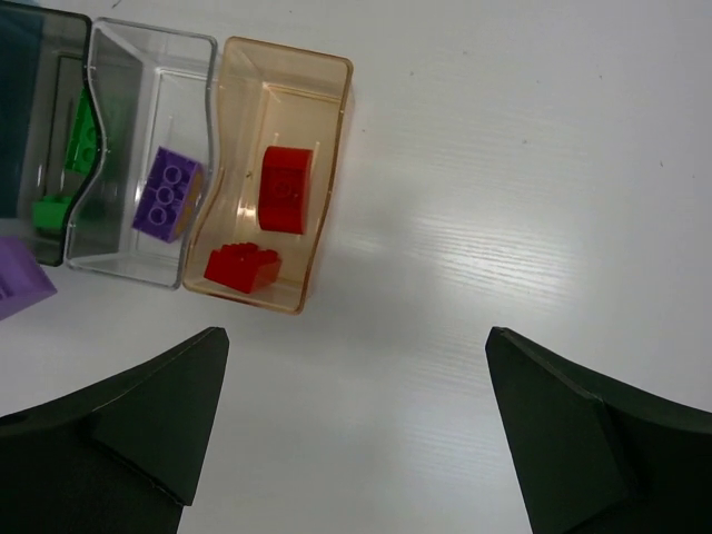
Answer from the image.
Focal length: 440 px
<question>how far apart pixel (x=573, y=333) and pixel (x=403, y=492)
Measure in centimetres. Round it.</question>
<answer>~18 centimetres</answer>
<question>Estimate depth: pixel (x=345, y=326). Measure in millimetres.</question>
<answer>~340 millimetres</answer>
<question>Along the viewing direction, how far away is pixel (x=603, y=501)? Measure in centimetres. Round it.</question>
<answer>~8 centimetres</answer>
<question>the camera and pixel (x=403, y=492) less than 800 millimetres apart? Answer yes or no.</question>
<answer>yes</answer>
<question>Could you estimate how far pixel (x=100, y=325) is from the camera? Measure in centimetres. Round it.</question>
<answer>~35 centimetres</answer>
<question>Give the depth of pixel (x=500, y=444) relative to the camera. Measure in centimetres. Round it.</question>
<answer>~34 centimetres</answer>
